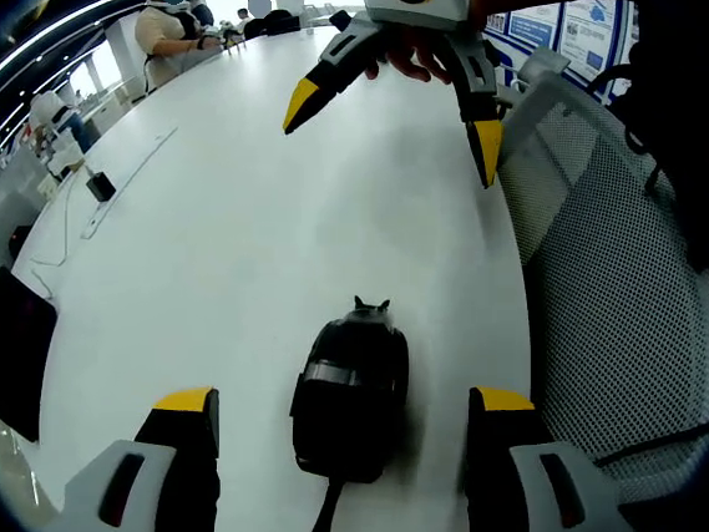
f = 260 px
[request] Please report the distance between the lens and the spot at pixel (426, 295). Answer in inches.
[reply] 8.3
[request] quick check: the tape measure at (349, 393) or the spot at pixel (251, 371) closer to cam?
[reply] tape measure at (349, 393)
[request] What's the camera's distance to the spot at pixel (236, 152) (inches)?
[reply] 13.1
[request] Given 6 in, is the spot at pixel (128, 290) nearer the camera than that?
[reply] no
[request] depth from camera for the spot at pixel (292, 82)
Answer in inches.
[reply] 19.1
[request] Let me know the depth of the spot at pixel (413, 181). Answer in inches.
[reply] 11.1
[request] Has the spot at pixel (484, 153) got more than 10 in of space between it and the camera?
[reply] no
[request] From the tape measure at (349, 393), how far is the spot at pixel (251, 371) (inches)?
[reply] 5.1
